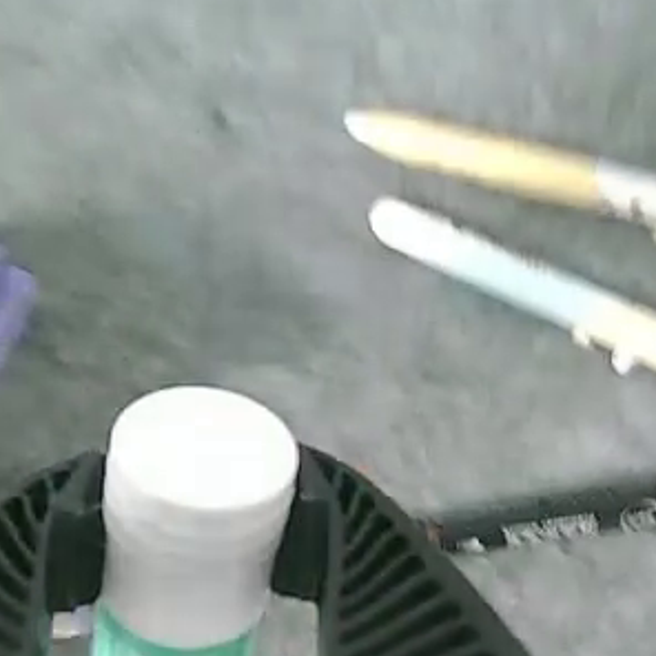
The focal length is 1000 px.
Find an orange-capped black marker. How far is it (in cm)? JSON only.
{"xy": [652, 501], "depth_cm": 26.9}
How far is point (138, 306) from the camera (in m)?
0.289
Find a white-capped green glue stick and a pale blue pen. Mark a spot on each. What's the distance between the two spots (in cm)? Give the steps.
White-capped green glue stick: at (191, 497), depth ~ 11.4 cm
Pale blue pen: at (628, 331), depth ~ 26.4 cm
Offset in the image plane ~ 10.8 cm
Depth offset = 26.4 - 11.4 = 15.0 cm
Distance = sqrt(offset in the image plane**2 + depth offset**2) = sqrt(10.8**2 + 15.0**2) = 18.5 cm
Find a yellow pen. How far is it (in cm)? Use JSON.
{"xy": [610, 189], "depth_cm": 26.7}
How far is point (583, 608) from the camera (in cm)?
27.1
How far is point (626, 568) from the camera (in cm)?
27.0
